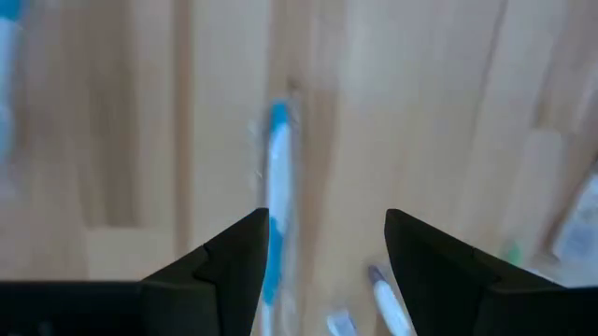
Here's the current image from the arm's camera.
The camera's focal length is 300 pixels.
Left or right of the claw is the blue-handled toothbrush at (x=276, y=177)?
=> Left!
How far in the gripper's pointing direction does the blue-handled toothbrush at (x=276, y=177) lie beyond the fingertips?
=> Roughly 0.050 meters ahead of the tips.
